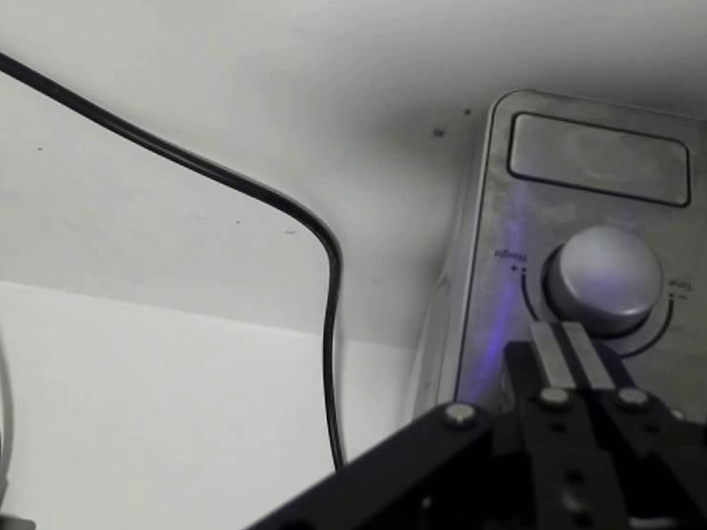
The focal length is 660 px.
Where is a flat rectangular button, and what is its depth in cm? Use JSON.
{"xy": [599, 158], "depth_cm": 21.4}
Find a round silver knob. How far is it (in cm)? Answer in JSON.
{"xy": [605, 278], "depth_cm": 18.3}
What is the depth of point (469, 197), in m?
0.221
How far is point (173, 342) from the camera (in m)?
0.491
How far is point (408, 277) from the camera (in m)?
0.395
